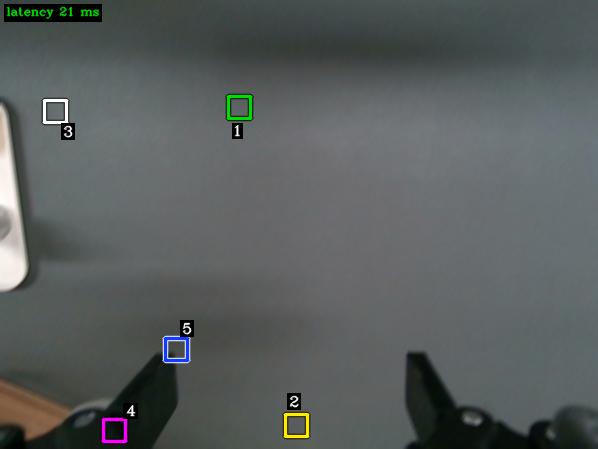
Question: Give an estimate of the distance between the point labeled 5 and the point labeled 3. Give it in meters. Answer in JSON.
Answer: {"value_m": 0.364}

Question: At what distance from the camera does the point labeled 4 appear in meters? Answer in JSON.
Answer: {"value_m": 0.102}

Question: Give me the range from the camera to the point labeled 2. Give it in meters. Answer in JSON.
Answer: {"value_m": 0.570}

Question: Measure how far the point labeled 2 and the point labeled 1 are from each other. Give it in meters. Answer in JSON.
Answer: {"value_m": 0.461}

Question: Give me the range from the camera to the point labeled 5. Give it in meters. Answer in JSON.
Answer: {"value_m": 0.560}

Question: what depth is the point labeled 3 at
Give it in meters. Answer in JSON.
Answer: {"value_m": 0.527}

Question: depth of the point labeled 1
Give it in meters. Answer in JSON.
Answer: {"value_m": 0.522}

